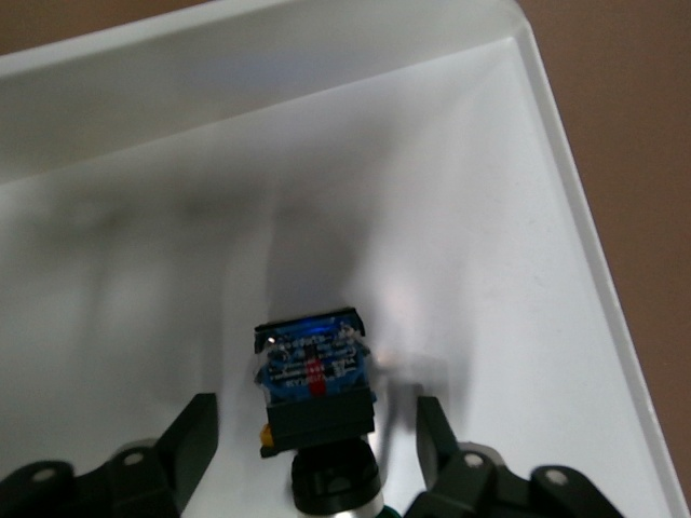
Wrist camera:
Guess how far the drawer floor located at <432, 216> is from the lens. Use centimeters. Leave out the unit.
Answer: 17.3
Give me the range from the camera to the button located at <315, 390>. Use centimeters. Leave out the unit.
Answer: 13.1
the depth at the surface at <158, 219> in centimeters? Leave out the unit.
Answer: 17.0
Estimate the distance between the camera and the surface at <576, 407>. Use centimeters. Leave out the unit.
Answer: 17.1
